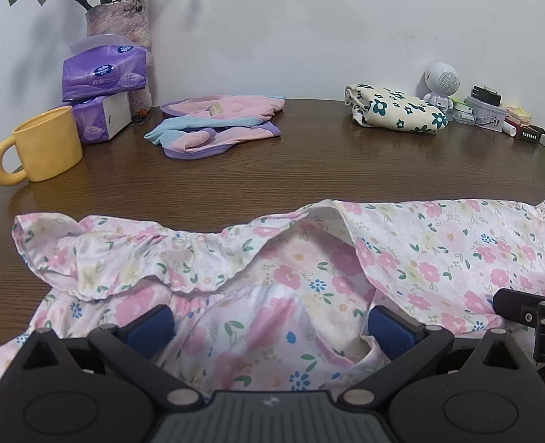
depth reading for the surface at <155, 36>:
51.1 cm.
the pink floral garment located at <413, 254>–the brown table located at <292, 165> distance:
17.3 cm.
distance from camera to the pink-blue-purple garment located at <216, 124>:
38.5 cm.
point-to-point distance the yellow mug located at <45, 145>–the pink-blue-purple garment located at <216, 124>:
23.4 cm.
